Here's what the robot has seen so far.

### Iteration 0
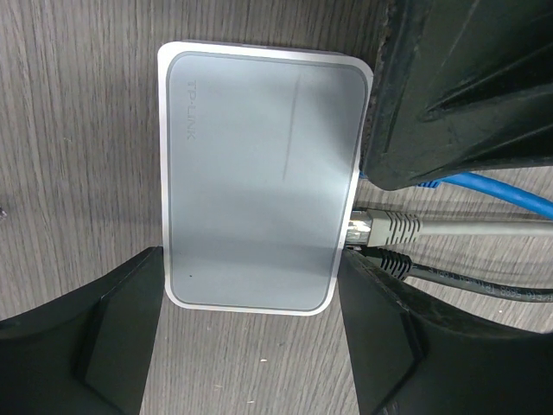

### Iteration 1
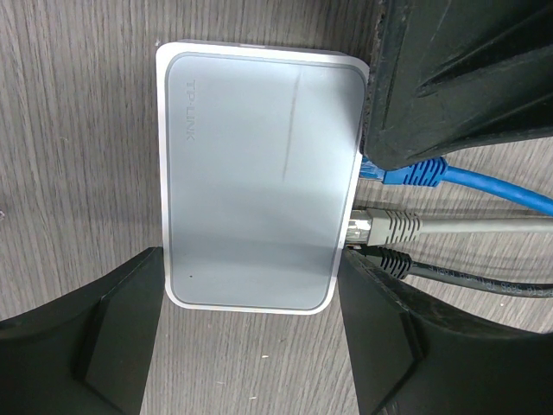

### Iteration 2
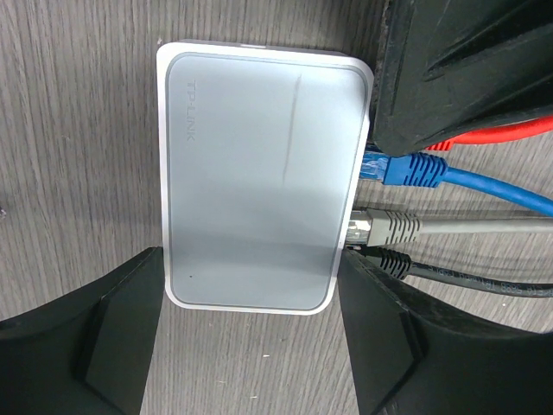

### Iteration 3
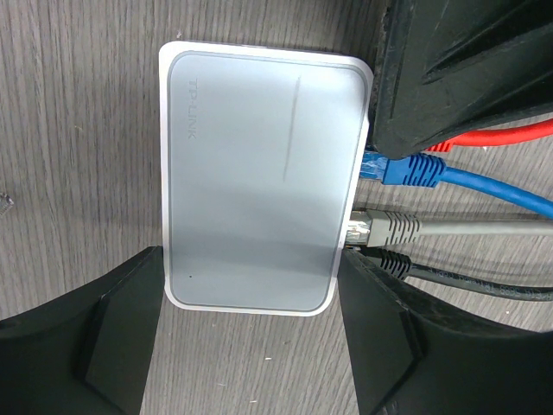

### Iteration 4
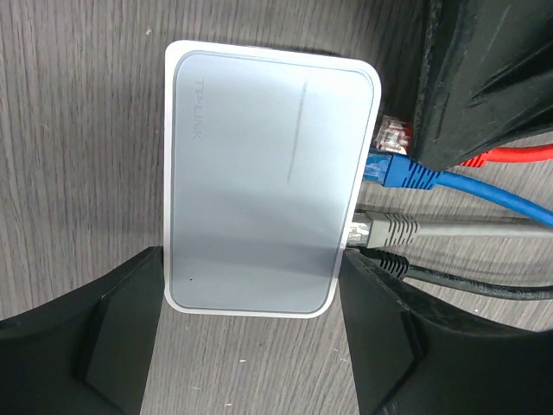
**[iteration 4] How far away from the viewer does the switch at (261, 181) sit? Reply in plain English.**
I'd say 13.0 cm.

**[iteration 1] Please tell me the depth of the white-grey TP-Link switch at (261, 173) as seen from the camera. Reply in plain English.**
The depth is 13.0 cm.

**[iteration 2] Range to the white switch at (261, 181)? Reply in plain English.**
About 13.1 cm from the camera.

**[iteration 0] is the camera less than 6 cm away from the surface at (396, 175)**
no

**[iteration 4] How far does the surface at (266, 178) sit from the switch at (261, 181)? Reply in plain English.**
Roughly 0.2 cm.

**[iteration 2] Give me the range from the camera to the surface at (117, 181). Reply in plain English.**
I'd estimate 15.1 cm.

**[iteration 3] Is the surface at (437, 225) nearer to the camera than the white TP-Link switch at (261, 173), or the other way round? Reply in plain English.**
The white TP-Link switch at (261, 173), it seems.

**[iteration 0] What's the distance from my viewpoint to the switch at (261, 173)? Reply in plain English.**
I'd estimate 13.0 cm.

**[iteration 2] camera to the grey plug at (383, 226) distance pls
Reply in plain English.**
It's about 15.1 cm away.

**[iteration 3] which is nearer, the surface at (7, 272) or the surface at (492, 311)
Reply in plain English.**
The surface at (7, 272) sits closer.

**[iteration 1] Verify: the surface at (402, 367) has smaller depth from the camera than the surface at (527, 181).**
yes

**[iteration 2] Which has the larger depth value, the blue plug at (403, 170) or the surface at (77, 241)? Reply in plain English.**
The surface at (77, 241), by depth.

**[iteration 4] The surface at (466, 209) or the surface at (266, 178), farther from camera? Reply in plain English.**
The surface at (466, 209) is further away.

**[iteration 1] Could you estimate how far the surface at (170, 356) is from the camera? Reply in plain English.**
I'd say 19.9 cm.

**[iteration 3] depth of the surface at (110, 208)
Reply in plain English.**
The camera is 15.6 cm from the surface at (110, 208).

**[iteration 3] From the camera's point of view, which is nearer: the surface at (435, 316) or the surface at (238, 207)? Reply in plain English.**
It looks like the surface at (435, 316) is nearer.

